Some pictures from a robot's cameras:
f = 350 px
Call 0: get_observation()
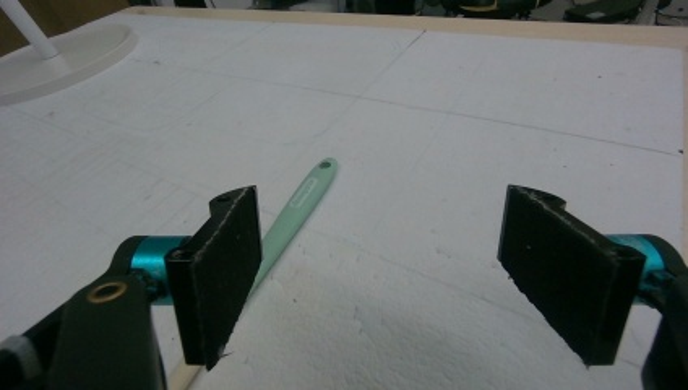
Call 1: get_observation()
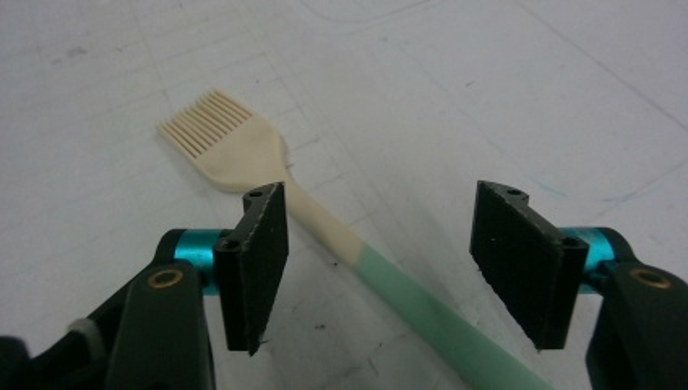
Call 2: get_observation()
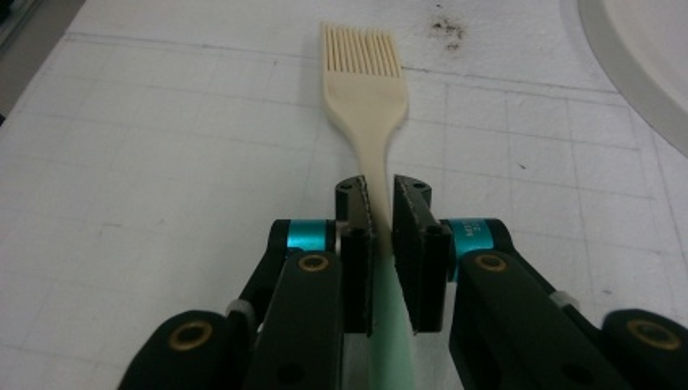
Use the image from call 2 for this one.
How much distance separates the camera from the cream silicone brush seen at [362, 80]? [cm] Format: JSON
{"estimate_cm": 14.0}

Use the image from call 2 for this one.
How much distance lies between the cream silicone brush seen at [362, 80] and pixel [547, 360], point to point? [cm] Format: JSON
{"estimate_cm": 11.7}

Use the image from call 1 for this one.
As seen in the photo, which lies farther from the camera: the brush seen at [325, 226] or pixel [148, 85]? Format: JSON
{"estimate": "pixel [148, 85]"}

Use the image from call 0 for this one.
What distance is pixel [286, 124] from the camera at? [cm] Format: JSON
{"estimate_cm": 26.3}

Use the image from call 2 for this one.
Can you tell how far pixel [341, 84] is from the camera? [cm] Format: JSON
{"estimate_cm": 13.9}

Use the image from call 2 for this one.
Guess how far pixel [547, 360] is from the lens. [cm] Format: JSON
{"estimate_cm": 4.7}

